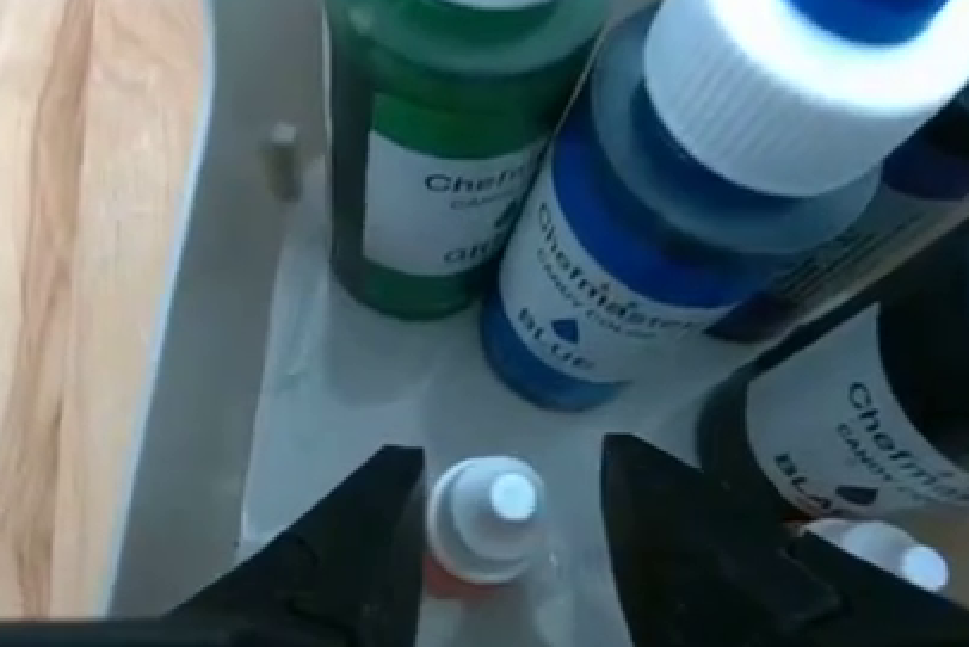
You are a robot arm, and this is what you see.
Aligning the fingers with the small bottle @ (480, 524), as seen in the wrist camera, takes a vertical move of 0.7 centimeters down.
